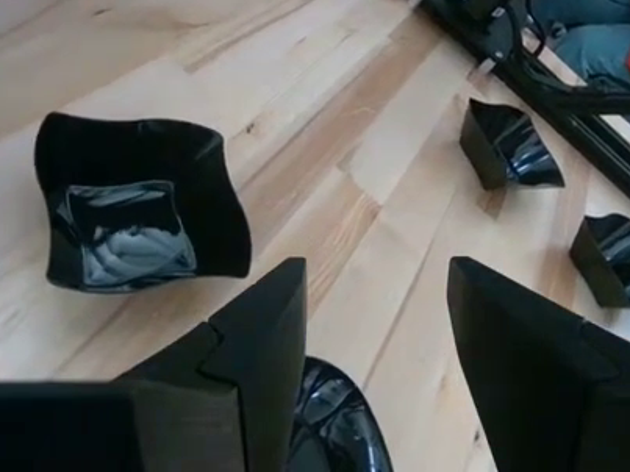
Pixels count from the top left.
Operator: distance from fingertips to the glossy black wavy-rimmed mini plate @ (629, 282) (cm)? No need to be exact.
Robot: 40
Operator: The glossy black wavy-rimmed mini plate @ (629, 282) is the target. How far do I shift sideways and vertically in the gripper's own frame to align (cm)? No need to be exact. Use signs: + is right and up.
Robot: (24, -16)
